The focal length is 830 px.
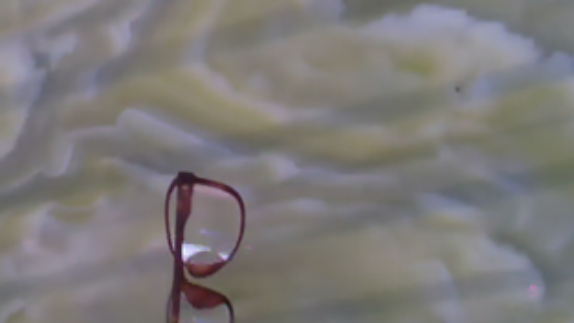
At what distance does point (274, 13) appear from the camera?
11.33 inches

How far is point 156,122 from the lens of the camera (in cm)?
30.3

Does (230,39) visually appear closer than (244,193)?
Yes

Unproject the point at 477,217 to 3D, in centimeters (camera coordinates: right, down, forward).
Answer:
(7.0, 2.1, 31.8)

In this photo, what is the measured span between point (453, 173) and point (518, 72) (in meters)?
0.041

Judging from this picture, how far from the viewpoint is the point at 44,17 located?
0.288 meters

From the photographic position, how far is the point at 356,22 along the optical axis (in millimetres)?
289

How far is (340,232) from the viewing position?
0.321m

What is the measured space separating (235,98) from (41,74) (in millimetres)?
72

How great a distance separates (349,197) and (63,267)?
0.119 metres

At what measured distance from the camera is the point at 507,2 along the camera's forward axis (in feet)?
0.941

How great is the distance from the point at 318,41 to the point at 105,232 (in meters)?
0.112

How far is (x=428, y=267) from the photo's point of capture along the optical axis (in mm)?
327

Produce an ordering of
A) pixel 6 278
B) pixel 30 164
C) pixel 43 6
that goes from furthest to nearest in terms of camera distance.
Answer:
1. pixel 6 278
2. pixel 30 164
3. pixel 43 6

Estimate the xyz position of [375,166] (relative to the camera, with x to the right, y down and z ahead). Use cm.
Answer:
(3.2, 0.2, 31.0)

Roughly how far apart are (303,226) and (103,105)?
0.089 metres

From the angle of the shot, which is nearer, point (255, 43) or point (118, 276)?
point (255, 43)

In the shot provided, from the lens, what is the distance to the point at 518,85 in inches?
11.74

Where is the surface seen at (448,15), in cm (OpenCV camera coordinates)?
(5.3, -4.8, 28.8)

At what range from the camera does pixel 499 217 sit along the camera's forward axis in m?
0.318

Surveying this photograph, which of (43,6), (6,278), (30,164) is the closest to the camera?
(43,6)

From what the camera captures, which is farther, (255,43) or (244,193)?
(244,193)

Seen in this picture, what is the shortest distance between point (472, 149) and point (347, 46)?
0.059 metres
